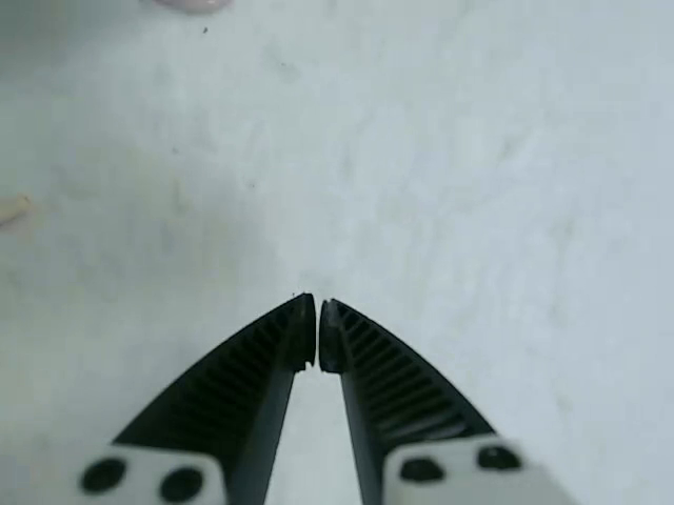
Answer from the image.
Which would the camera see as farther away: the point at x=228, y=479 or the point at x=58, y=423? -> The point at x=58, y=423 is the farther one.
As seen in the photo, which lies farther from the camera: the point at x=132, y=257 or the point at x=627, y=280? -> The point at x=627, y=280, I'd say.
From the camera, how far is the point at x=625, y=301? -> 201 mm, roughly.
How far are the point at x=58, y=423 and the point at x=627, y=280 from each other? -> Just about 225 mm.
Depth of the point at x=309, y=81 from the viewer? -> Roughly 184 mm from the viewpoint.
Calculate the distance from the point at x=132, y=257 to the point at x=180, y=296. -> Best guess: 22 mm.
